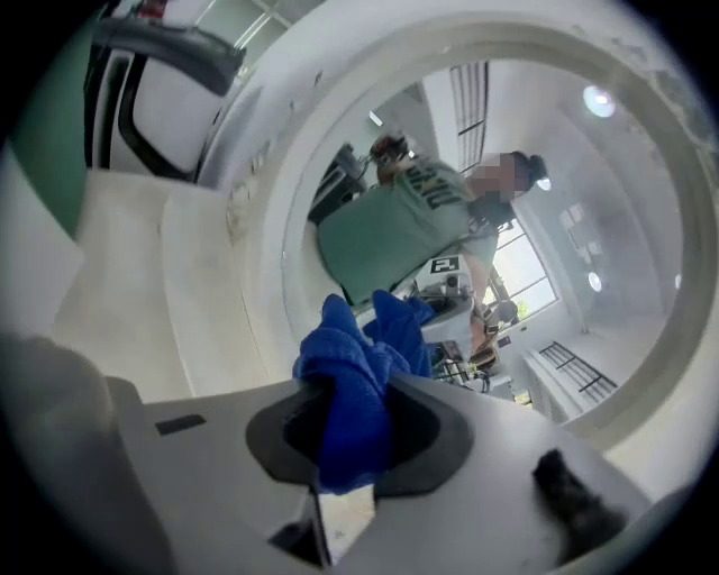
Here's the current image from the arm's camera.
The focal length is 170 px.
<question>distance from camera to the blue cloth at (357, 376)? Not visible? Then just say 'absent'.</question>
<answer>approximately 8.5 cm</answer>
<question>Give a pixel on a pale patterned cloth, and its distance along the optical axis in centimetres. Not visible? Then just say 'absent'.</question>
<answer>absent</answer>
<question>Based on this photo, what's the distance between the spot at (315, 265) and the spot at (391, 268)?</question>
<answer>approximately 28.4 cm</answer>
